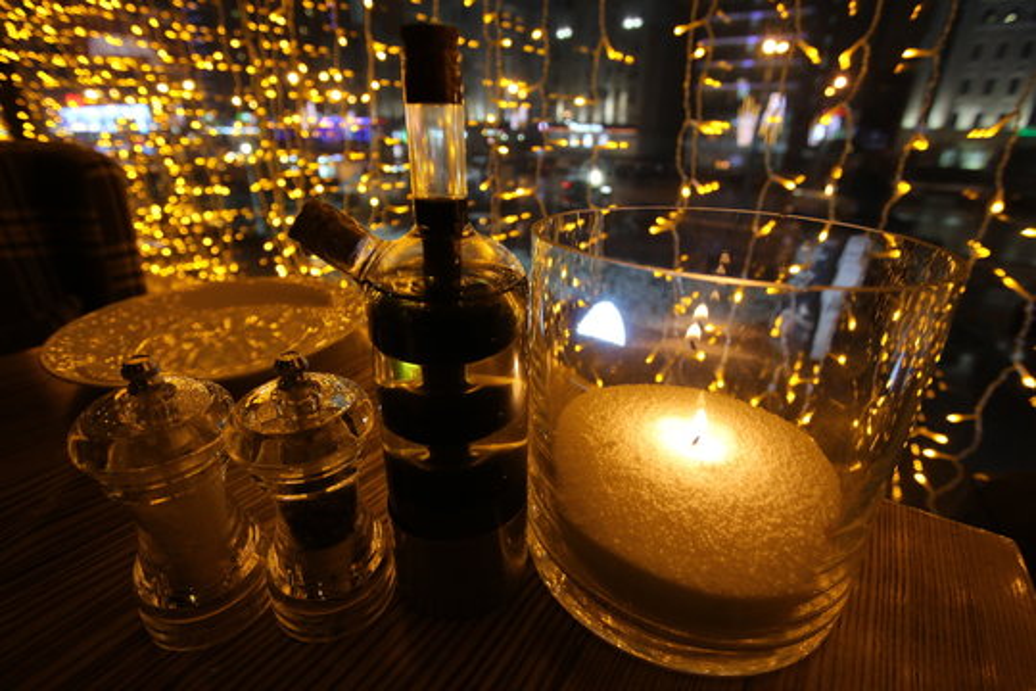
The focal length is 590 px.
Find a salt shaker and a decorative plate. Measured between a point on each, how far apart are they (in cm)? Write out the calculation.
Salt shaker: at (175, 505), depth ≈ 22.3 cm
Decorative plate: at (206, 329), depth ≈ 46.4 cm
Difference across the image ≈ 13.6 cm
Depth difference = 46.4 - 22.3 = 24.1 cm
Distance = √(difference across the image² + depth difference²) = √(13.6² + 24.1²) = 27.7 cm
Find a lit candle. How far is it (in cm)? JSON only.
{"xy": [695, 507], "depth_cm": 19.7}
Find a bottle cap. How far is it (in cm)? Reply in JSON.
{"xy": [432, 64], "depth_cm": 18.9}
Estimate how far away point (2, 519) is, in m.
0.280
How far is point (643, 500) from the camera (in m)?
0.202
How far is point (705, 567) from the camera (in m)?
0.188
